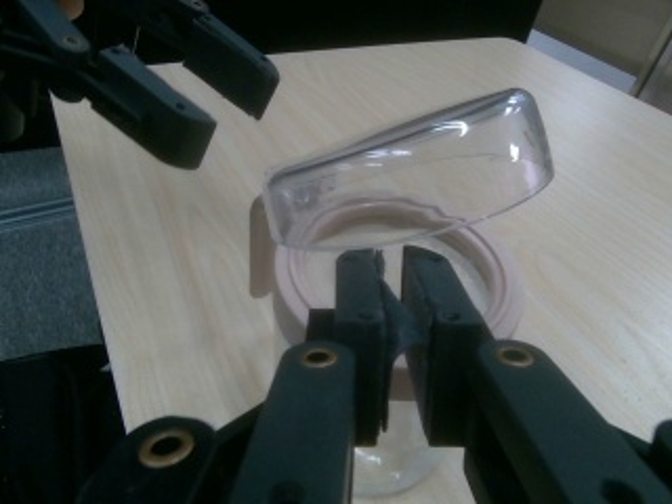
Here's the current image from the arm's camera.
The spot at pixel (616,129) appears at a camera distance of 47.3 centimetres.
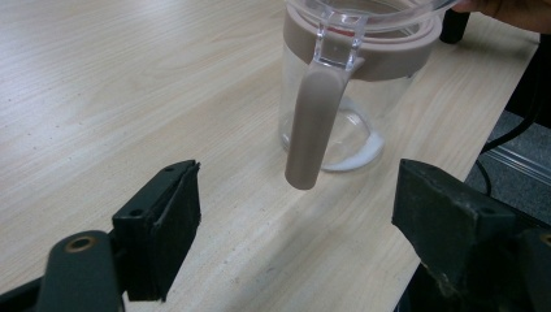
The spot at pixel (14,130) appears at a camera distance of 20.4 centimetres.
